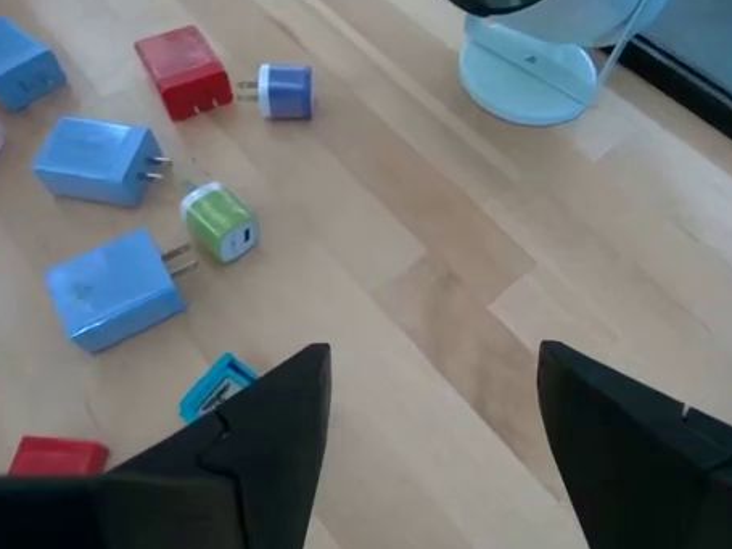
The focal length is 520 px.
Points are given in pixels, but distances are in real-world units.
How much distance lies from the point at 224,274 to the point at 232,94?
0.149 m

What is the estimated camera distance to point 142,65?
1.290 ft

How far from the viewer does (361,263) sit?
1.027 feet

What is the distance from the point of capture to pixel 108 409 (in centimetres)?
26.8

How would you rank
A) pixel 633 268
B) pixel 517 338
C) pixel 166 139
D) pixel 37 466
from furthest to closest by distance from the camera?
pixel 166 139 > pixel 633 268 > pixel 517 338 > pixel 37 466

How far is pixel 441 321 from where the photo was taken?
11.61 inches

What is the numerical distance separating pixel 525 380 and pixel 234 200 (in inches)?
7.49

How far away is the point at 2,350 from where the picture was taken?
0.283 metres

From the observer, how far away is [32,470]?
238mm

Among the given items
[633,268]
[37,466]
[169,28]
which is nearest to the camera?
[37,466]

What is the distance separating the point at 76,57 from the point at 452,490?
396 mm

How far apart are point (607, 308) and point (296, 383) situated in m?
0.264

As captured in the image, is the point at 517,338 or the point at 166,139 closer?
the point at 517,338

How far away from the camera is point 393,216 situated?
0.330 metres

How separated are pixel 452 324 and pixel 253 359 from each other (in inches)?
4.37

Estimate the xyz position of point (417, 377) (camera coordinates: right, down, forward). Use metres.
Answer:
(0.028, 0.055, 0.278)

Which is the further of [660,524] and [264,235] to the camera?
[264,235]

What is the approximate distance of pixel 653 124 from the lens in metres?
0.374

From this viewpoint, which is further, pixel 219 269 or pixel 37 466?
pixel 219 269

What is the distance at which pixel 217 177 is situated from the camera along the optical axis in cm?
34.2

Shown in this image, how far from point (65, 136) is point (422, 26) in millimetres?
275

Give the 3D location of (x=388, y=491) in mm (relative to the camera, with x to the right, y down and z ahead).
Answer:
(11, 104, 250)

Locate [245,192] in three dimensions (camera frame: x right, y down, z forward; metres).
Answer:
(-0.076, -0.052, 0.337)
